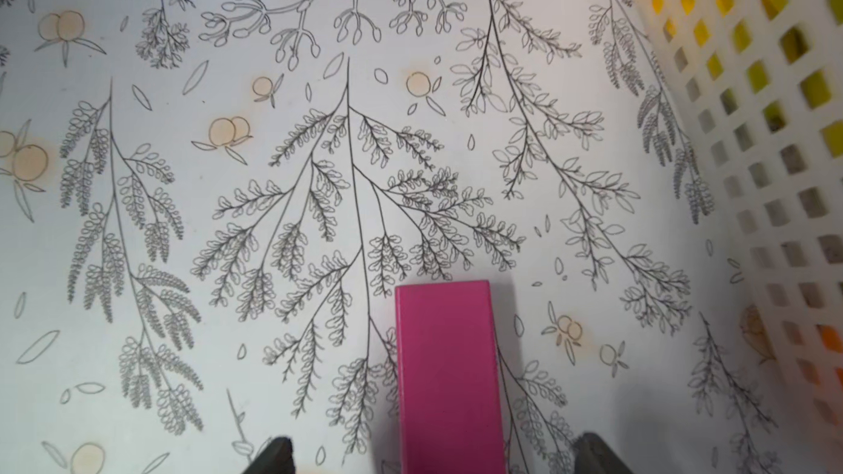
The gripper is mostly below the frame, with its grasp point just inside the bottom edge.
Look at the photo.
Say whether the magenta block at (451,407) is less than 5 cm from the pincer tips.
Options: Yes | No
Yes
